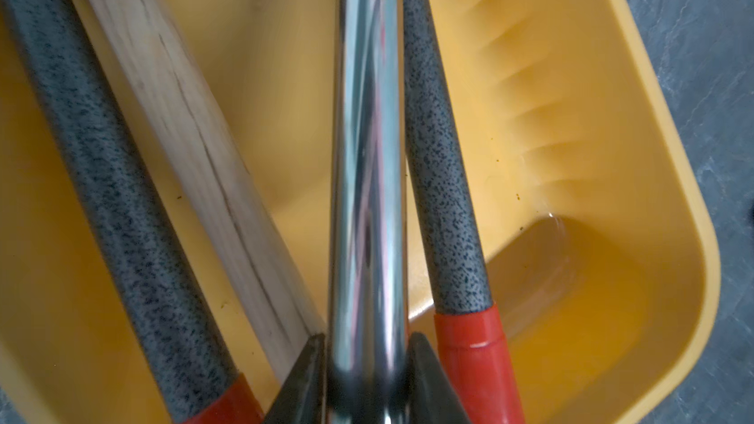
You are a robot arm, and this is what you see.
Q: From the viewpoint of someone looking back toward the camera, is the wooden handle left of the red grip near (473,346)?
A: No.
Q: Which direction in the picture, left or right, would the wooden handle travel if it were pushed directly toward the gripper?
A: Right.
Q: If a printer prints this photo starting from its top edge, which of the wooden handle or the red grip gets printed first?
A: The wooden handle.
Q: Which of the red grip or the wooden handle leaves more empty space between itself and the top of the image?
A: The red grip.
